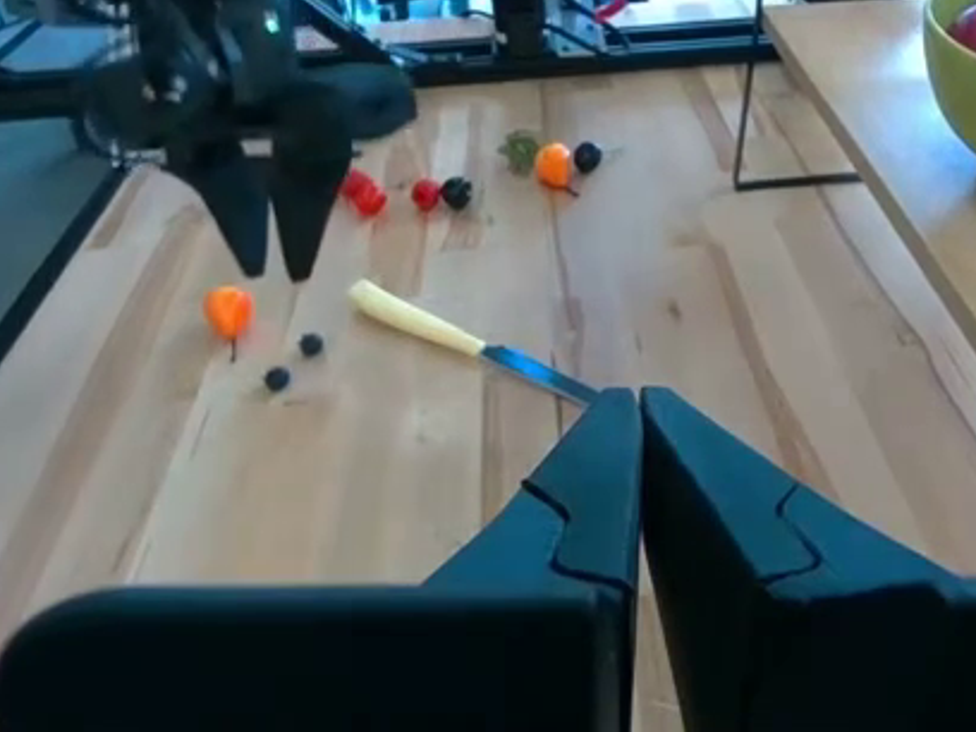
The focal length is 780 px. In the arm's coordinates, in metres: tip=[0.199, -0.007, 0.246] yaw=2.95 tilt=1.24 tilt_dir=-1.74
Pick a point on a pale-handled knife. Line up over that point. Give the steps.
Pale-handled knife: pixel (465, 338)
Going straight down, the gripper lands: below the picture
Gap right in the picture ≈ -0.101 m
Gap up in the picture ≈ 0.292 m
Picture right, in the arm's axes = (cos(yaw), sin(yaw)) = (cos(2.95), sin(2.95)) = (-0.982, 0.190)
Picture up, in the arm's axes = (-sin(yaw), cos(yaw)) = (-0.190, -0.982)
Move = gap right × picture right + gap up × picture up = -0.101 × (-0.982, 0.190) + 0.292 × (-0.190, -0.982) = (0.044, -0.306) m
Target = tip + move = (0.199, -0.007) + (0.044, -0.306) = (0.243, -0.313) m
Distance to move = √(0.044² + (-0.306)²) = 0.309 m
Lined up to begin with (within 0.02 m)? 0.309 ≥ 0.02, so no
